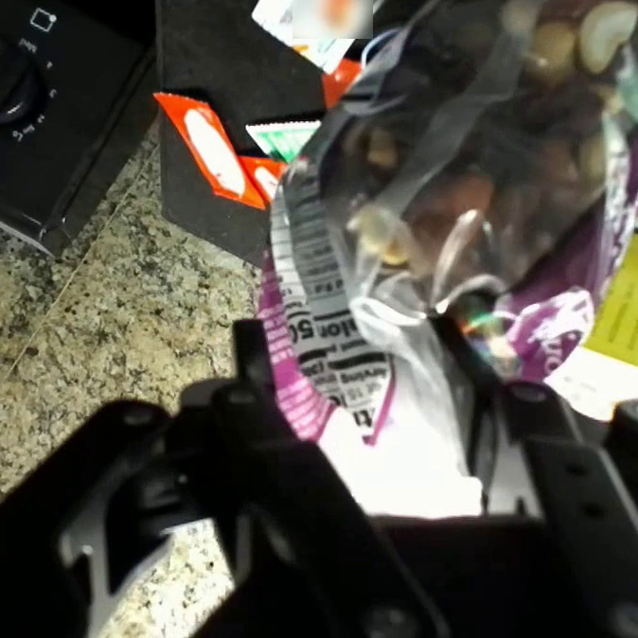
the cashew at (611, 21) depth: 14.7 cm
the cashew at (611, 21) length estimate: 1.6 cm
